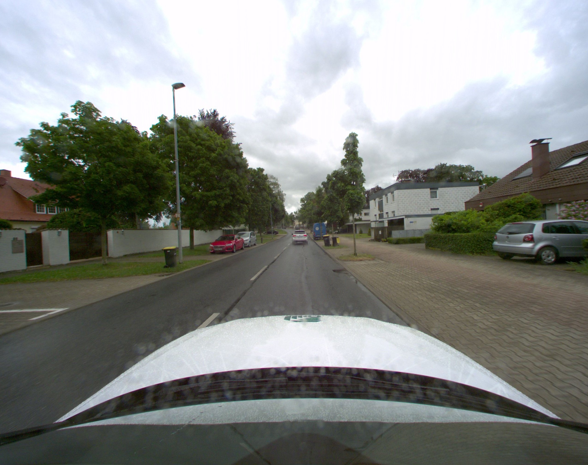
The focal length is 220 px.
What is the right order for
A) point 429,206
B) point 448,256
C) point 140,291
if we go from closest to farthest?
1. point 140,291
2. point 448,256
3. point 429,206

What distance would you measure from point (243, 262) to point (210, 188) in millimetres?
11157

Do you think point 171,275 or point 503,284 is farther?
point 171,275

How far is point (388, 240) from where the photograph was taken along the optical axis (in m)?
19.1

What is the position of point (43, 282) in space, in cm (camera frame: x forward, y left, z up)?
(831, 896, -177)

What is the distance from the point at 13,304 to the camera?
213 inches

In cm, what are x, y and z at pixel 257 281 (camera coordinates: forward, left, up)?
(704, 112, -149)

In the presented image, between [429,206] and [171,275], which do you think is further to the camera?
[429,206]

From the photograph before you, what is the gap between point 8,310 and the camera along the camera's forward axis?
194 inches

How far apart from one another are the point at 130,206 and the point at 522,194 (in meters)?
20.0

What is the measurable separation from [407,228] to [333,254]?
41.2ft

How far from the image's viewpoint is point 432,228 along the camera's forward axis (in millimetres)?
12445

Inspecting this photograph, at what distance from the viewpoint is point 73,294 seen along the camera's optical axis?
19.6 ft

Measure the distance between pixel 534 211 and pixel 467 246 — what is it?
5.34 m

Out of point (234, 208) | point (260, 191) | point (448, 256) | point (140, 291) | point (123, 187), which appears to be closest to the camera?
point (140, 291)

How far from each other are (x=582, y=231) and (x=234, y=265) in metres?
13.3

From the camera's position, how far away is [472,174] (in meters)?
57.2

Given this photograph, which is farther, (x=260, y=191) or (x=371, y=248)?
(x=260, y=191)

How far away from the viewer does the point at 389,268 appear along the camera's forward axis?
26.5 ft

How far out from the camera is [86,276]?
351 inches

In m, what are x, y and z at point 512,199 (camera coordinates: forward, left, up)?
(11.76, -11.77, 1.76)

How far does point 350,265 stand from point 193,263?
7433 mm

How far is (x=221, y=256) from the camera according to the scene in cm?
1548
